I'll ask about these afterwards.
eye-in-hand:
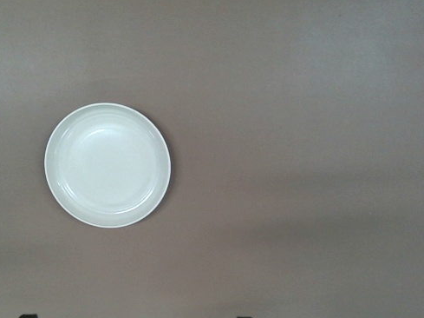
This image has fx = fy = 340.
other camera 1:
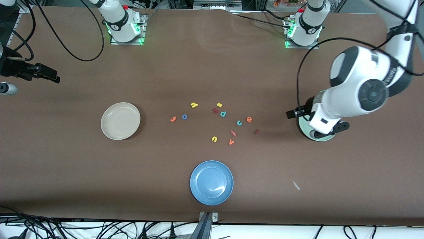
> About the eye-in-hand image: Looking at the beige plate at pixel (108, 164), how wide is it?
roughly 0.200 m
